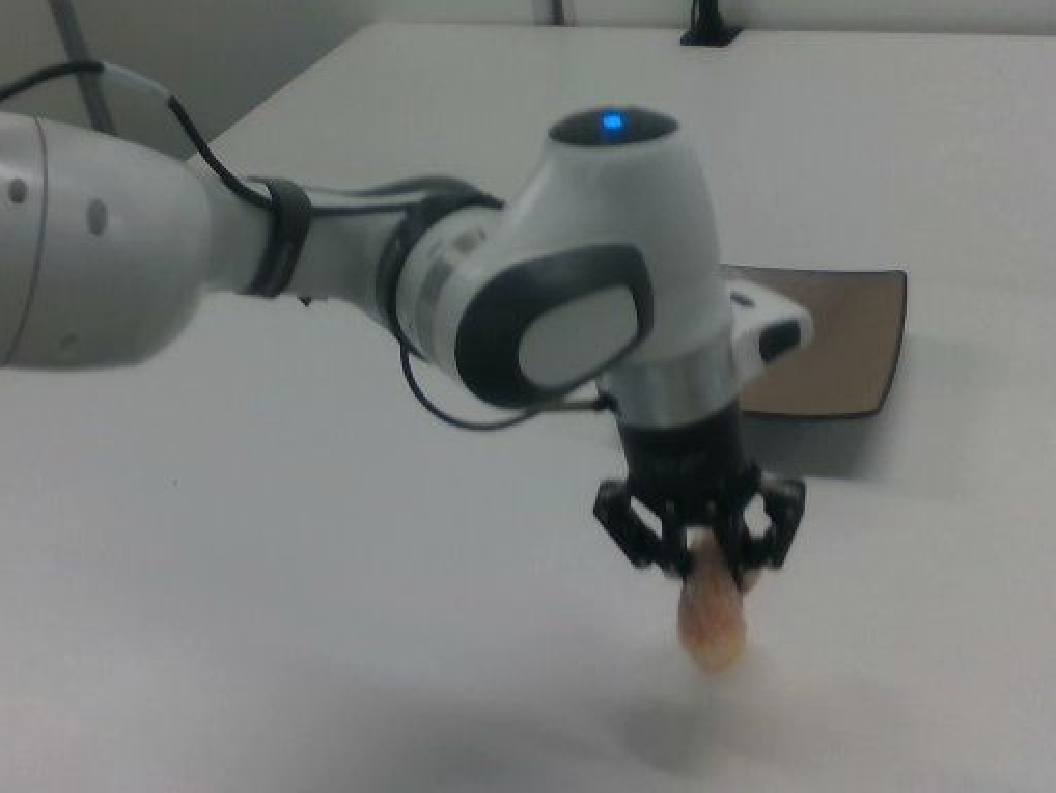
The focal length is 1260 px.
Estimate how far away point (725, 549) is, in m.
0.79
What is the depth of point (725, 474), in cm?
74.3
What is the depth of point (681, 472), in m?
0.74
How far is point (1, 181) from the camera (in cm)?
49.4
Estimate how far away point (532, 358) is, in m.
0.63
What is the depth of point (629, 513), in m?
0.81
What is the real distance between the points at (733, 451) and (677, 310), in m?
0.11
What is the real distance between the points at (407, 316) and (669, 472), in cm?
18.9
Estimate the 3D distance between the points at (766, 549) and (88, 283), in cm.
46.9
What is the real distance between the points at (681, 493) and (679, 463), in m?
0.02
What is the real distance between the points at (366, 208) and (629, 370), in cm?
17.3
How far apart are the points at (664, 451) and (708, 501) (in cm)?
6.0
